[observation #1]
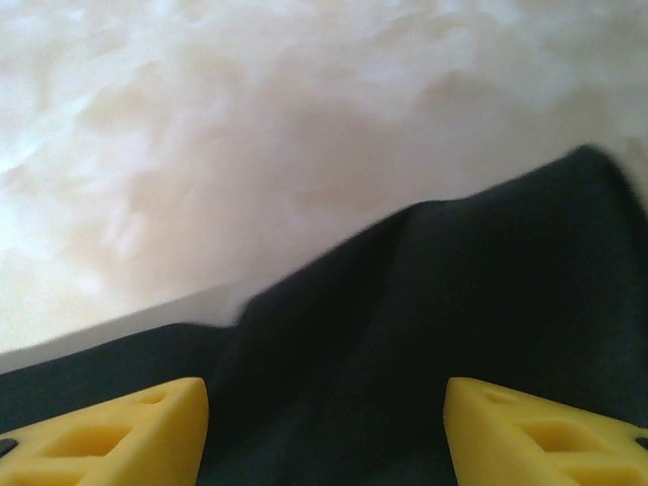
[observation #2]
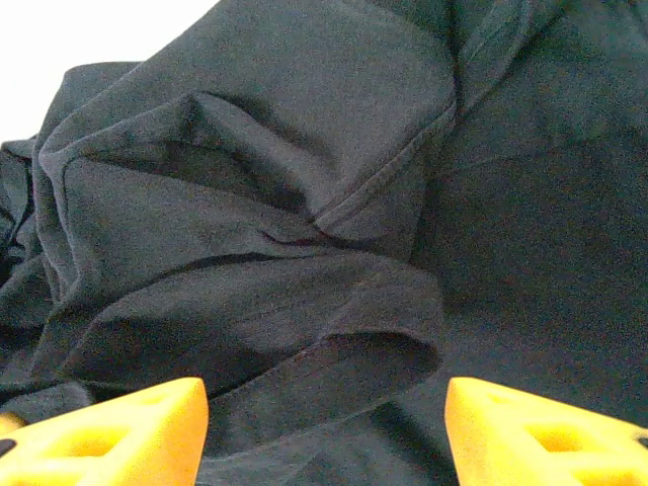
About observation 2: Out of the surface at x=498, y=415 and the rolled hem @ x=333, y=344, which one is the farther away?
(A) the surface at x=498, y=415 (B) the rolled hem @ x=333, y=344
B
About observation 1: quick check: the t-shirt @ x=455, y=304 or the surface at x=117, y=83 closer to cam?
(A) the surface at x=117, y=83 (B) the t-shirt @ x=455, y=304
B
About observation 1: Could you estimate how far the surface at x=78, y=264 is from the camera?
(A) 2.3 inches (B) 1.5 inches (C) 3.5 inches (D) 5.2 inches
D
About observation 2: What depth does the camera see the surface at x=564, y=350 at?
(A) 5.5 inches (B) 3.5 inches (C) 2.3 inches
A
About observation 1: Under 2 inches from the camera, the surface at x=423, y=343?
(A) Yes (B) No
B
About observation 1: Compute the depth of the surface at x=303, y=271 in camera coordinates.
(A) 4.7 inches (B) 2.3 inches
A
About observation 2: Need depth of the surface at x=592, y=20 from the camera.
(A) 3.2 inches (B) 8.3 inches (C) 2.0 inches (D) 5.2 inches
D
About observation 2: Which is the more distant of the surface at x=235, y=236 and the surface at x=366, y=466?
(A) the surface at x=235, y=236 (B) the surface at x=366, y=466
B
